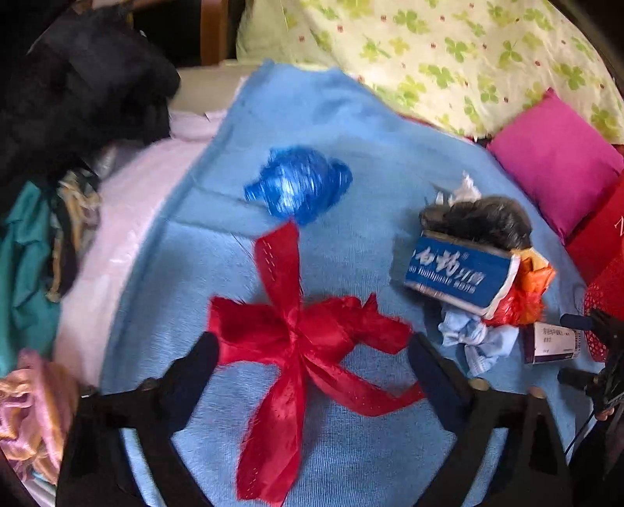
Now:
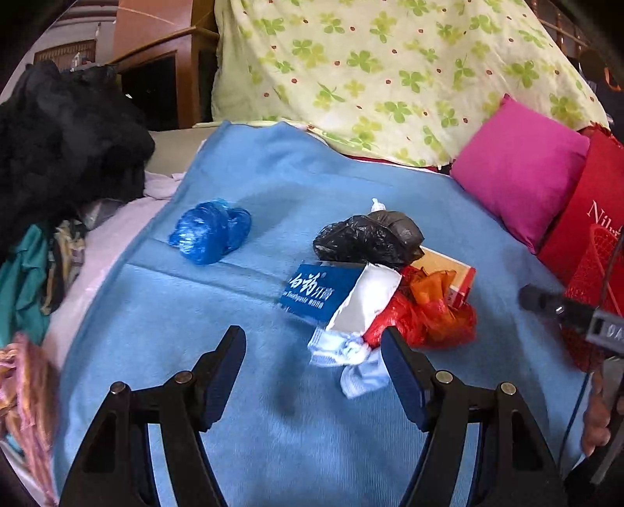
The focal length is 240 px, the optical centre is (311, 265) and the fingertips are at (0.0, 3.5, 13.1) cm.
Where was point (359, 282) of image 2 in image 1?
[509, 271]
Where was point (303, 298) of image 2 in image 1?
[444, 279]
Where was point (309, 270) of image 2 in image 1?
[441, 246]
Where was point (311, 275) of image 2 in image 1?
[447, 253]
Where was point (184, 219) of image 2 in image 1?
[283, 168]
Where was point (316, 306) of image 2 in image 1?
[465, 290]
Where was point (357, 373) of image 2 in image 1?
[480, 353]
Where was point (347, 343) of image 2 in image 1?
[473, 323]
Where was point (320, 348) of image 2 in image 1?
[451, 329]
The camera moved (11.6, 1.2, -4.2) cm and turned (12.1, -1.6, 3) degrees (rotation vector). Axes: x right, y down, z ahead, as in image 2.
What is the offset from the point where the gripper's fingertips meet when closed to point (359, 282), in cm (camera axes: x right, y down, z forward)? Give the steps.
Same point in image 1: (509, 271)
Lens distortion: too large to triangulate
Depth ≈ 16.7 cm
Right of the camera = (x - centre x) × depth / focal length = (359 - 311) × 16.7 / 240 = 3.3 cm
Down from the camera = (y - centre y) × depth / focal length = (282 - 265) × 16.7 / 240 = 1.2 cm
Offset = (right, down, depth) - fingertips = (3.3, 1.2, 16.7) - (0.0, 3.5, 13.1) = (3.3, -2.3, 3.6) cm
Between the fingers? no
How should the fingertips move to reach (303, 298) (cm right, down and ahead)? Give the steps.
Same point in image 1: (444, 279)
Lens distortion: too large to triangulate
Depth ≈ 19.4 cm
Right of the camera = (x - centre x) × depth / focal length = (303 - 311) × 19.4 / 240 = -0.6 cm
Down from the camera = (y - centre y) × depth / focal length = (298 - 265) × 19.4 / 240 = 2.7 cm
Offset = (right, down, depth) - fingertips = (-0.6, 2.7, 19.4) - (0.0, 3.5, 13.1) = (-0.6, -0.8, 6.3) cm
Between the fingers? no
